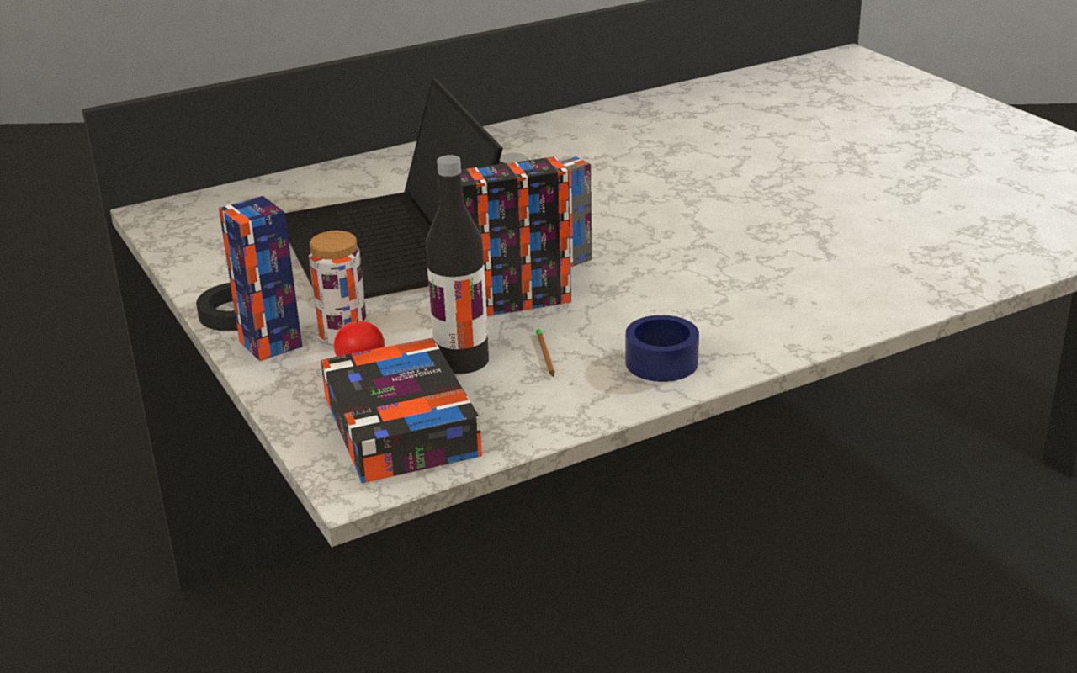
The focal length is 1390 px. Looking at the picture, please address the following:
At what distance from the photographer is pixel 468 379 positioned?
6.240ft

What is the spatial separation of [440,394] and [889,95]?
1451mm

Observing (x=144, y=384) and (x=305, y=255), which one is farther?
(x=144, y=384)

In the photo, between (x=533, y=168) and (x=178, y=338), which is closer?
(x=533, y=168)

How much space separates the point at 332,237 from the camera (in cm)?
194.8

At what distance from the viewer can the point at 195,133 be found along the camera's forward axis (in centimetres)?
244.7

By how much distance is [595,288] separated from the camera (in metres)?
2.121

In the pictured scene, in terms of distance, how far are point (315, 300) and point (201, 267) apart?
34.4 cm

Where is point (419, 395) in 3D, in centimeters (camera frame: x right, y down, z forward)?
(-15.0, 7.5, 175.7)

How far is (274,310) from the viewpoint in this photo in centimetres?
194.1

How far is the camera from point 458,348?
6.219ft

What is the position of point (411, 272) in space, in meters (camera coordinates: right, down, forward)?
(-0.198, -0.100, 2.162)

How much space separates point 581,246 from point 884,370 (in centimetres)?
158.3

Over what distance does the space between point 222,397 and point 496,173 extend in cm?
97.6

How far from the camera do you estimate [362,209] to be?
237.1cm

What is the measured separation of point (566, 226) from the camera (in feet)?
6.633

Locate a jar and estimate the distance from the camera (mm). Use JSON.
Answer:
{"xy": [336, 282], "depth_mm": 1934}
